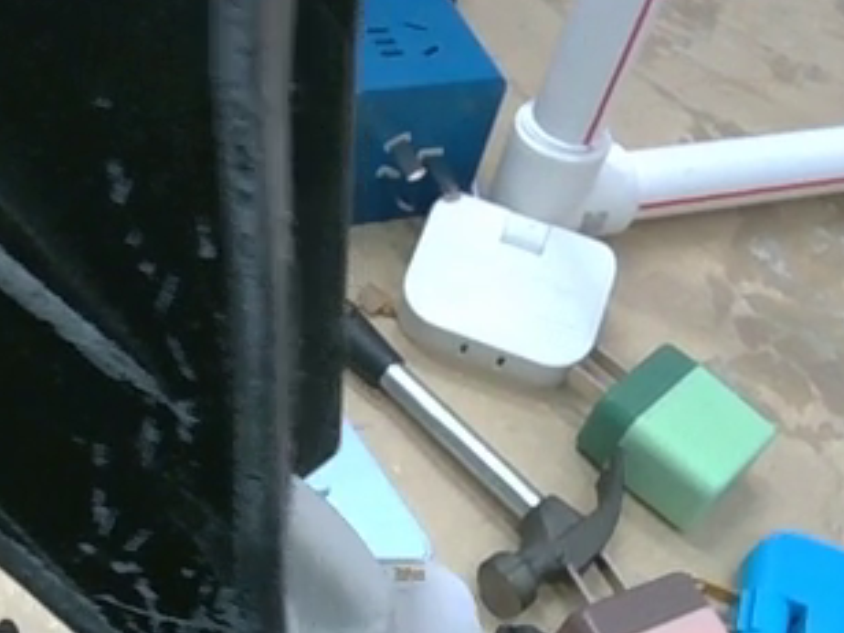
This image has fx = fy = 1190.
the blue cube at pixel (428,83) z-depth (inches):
15.1
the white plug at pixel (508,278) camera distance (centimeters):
38.9
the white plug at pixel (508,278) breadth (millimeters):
64
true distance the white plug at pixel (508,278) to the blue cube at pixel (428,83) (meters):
0.068
